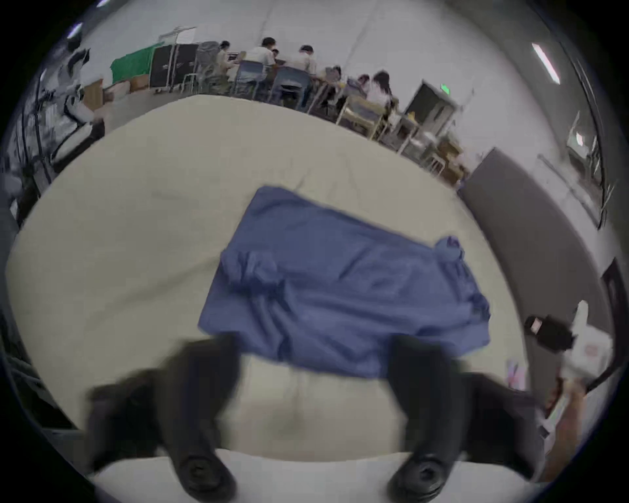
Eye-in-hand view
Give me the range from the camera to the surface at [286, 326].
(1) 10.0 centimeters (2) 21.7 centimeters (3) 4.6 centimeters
2
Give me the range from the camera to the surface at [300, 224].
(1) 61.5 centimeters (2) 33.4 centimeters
2
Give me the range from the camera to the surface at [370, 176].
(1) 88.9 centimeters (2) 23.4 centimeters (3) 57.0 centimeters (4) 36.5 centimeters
3
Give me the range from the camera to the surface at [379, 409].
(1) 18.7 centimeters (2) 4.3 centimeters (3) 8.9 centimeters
1
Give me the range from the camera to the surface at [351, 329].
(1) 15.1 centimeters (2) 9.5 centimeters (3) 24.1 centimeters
3
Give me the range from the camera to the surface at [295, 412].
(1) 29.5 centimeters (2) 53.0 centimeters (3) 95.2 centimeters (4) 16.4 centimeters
4
